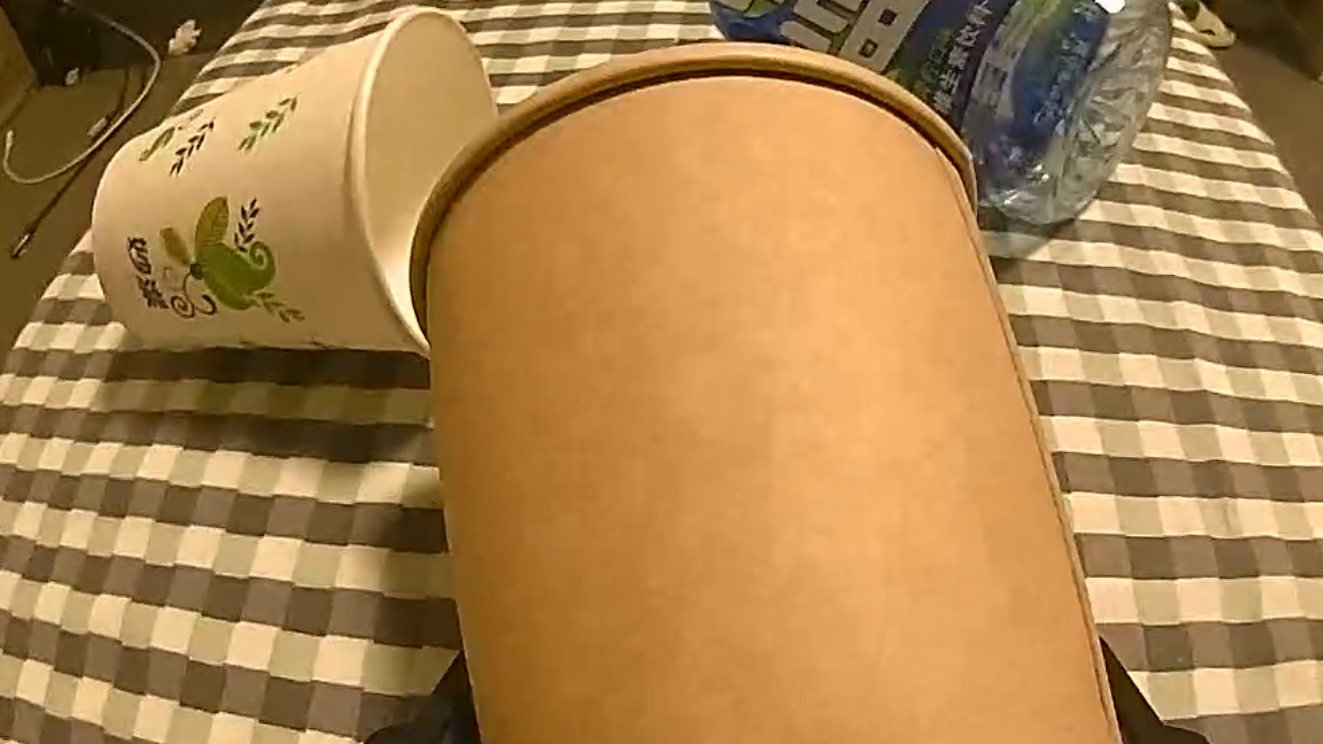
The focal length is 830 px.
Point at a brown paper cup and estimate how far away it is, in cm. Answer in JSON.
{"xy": [775, 617], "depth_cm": 7.0}
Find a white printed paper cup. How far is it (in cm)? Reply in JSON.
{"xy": [262, 217], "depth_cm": 12.1}
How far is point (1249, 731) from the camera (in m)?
0.13
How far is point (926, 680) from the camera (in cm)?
7.0
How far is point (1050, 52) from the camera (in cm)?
16.1
